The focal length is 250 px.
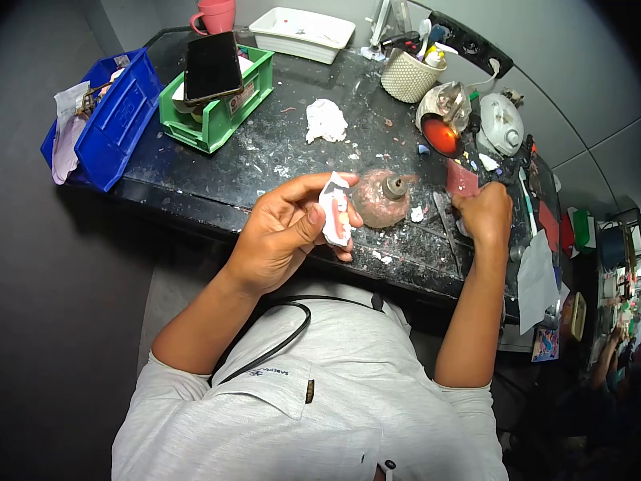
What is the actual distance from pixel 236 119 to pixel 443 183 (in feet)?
1.153

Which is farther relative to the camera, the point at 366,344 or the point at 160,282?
the point at 160,282

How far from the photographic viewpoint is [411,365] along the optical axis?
29.5 cm

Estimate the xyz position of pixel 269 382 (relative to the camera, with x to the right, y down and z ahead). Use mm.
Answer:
(-46, 133, 200)

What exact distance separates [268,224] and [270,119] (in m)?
0.216

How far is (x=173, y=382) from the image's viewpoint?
228 millimetres

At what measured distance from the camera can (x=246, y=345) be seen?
32.2 centimetres

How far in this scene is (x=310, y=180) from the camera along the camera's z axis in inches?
8.68

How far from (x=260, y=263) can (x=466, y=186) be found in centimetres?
38.4

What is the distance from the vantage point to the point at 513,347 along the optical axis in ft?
1.735

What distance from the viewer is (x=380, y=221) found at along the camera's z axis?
11.99 inches

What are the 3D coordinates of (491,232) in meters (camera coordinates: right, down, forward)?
(0.216, -0.013, 0.257)

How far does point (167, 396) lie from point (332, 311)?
238 millimetres

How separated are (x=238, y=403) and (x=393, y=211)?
0.275m

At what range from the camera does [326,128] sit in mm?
348

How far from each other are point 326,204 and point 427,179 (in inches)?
9.67

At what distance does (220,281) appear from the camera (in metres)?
0.240

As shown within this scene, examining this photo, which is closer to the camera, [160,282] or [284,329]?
[284,329]

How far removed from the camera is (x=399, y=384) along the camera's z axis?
0.261m

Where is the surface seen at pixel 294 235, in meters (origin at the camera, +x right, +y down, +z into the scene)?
(-0.023, -0.005, 0.220)
